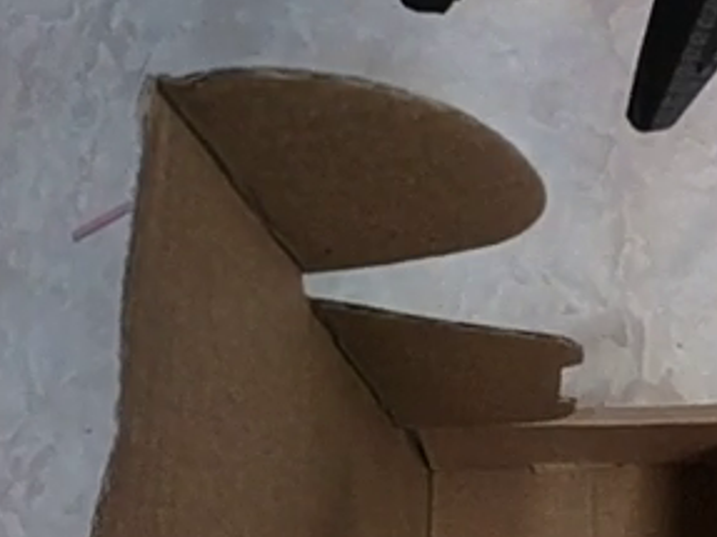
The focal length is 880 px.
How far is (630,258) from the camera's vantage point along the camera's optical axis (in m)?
0.308

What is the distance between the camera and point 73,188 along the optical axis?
1.161 feet

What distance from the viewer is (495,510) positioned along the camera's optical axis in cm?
28.1

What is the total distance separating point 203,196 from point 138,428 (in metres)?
0.031

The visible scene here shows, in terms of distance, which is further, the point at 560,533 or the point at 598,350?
the point at 598,350

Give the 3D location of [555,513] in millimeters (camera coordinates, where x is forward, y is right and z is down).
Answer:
(278, 64, 81)

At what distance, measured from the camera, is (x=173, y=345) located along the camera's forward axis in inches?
3.59

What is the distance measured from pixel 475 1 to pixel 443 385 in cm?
22.2

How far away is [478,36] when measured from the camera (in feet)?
1.158

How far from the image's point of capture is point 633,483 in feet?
0.910

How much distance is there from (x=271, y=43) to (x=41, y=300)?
0.475ft

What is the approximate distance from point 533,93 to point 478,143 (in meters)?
0.244

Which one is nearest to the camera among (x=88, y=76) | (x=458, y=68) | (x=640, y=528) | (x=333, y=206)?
(x=333, y=206)

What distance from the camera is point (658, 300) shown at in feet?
0.987

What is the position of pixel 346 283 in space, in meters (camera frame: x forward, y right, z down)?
(0.320, -0.005, 0.005)

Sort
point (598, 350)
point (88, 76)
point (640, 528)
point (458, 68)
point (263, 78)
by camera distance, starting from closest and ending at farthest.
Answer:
1. point (263, 78)
2. point (640, 528)
3. point (598, 350)
4. point (458, 68)
5. point (88, 76)

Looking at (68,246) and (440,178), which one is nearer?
(440,178)

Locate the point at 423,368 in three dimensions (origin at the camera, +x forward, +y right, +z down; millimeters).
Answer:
(174, 13, 20)

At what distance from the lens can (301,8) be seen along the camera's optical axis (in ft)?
1.223

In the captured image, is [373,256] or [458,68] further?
[458,68]

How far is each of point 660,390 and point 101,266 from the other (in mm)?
214

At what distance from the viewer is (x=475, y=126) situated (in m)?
0.105

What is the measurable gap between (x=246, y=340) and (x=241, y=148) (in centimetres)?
2.5
